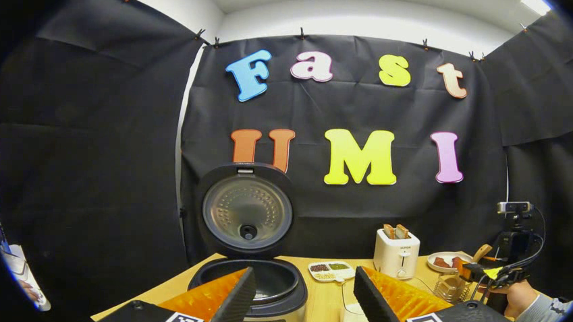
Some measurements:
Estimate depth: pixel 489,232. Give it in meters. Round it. 0.72 meters
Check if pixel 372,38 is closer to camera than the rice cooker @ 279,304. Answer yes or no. no
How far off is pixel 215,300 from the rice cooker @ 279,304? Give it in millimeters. 252 millimeters
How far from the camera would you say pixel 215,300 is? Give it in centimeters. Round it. 9 centimeters
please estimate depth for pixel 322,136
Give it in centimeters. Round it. 103 centimeters
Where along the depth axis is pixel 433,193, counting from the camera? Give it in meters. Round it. 0.85 meters
